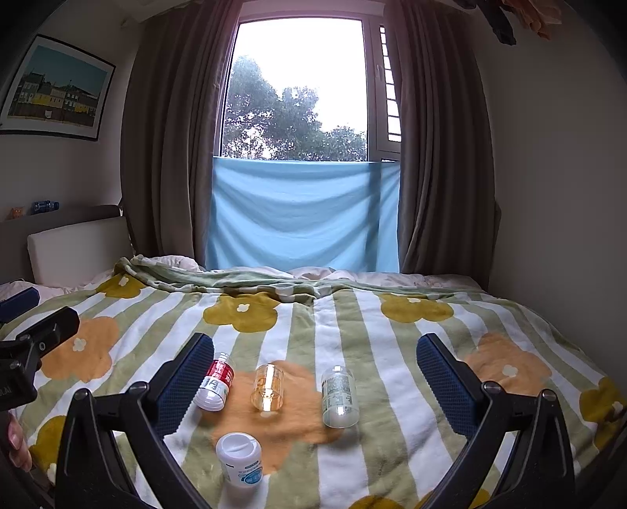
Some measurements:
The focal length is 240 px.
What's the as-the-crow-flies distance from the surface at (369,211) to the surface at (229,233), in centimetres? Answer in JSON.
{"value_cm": 78.1}
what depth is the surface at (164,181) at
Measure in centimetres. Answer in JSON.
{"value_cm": 96.9}
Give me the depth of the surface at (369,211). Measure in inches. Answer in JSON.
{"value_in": 49.8}
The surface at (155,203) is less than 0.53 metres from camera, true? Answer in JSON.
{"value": false}
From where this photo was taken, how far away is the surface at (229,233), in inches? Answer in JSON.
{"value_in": 50.3}
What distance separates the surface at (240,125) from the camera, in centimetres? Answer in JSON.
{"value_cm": 115.7}
